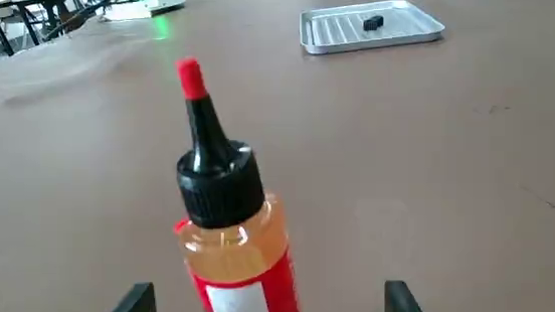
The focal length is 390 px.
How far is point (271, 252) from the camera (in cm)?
11.2
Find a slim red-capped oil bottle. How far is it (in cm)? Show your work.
Pixel: (234, 243)
Opposite edges: (177, 234), (284, 215)
Span in pixels = √((284 − 177)² + (234 − 215)²) = 109 px
Physical span ≈ 3.2 cm
Distance = focal length × physical span ÷ span in pixels = 390 × 3.2 ÷ 109 = 11.4 cm
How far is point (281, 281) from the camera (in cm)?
11.8
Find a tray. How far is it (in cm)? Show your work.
Pixel: (332, 29)
Opposite edges: (300, 34), (432, 18)
Span in pixels = √((432 − 300)² + (34 − 18)²) = 133 px
Physical span ≈ 20.0 cm
Distance = focal length × physical span ÷ span in pixels = 390 × 20.0 ÷ 133 = 58.6 cm
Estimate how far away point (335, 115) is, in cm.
36.2
